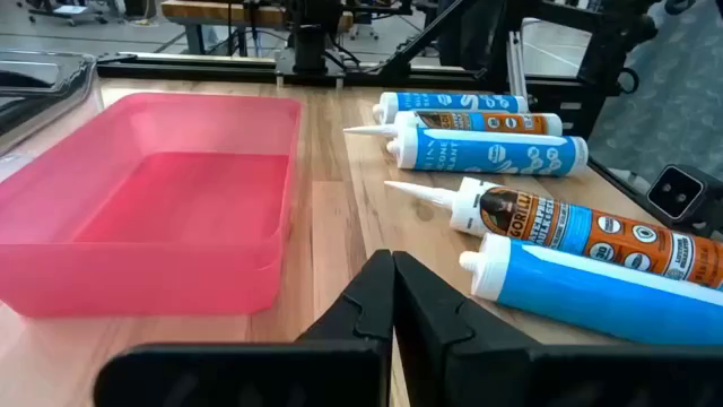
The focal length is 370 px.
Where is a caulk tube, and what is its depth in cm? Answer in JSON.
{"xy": [641, 306], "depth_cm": 24.4}
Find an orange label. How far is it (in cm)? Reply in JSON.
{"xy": [599, 235], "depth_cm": 29.7}
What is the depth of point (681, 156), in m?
2.084
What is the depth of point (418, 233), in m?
0.338
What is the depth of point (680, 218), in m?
0.358
